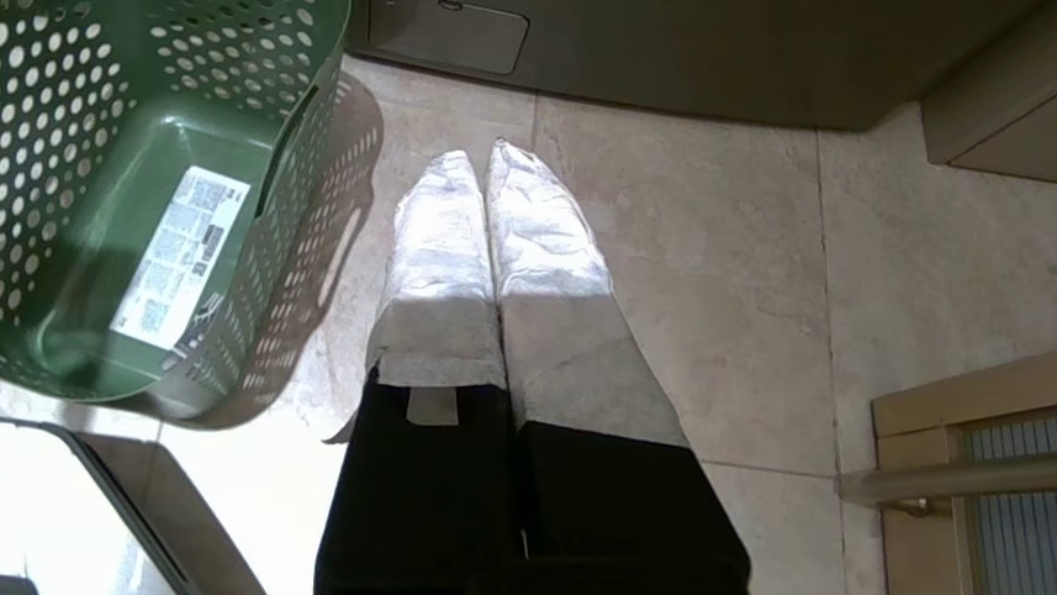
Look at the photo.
I'd like the distance from the camera to the basket. [centimetres] Number only.
77.6
Ignore everything else; how wide is the white taped label (centimetres)? Number only.
7.0
distance from camera to the white taped label (centimetres)? Number only.
83.5
What's the overall length of the white taped label (centimetres)? Number only.
19.1
Distance, the basket at column 52, row 208 to the white taped label at column 179, row 261 (centimetres)? Number only.
13.3
